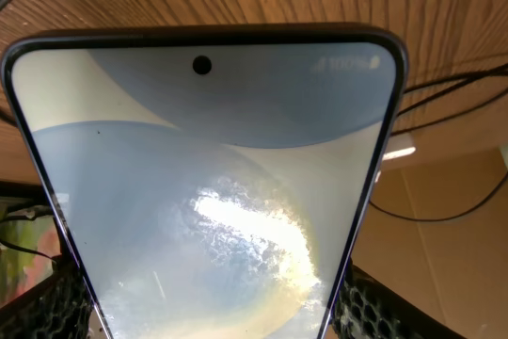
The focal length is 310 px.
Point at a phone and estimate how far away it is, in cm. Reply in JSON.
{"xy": [204, 130], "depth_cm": 6.2}
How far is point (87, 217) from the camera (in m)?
0.074
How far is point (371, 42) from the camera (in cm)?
5.3
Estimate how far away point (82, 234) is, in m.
0.077
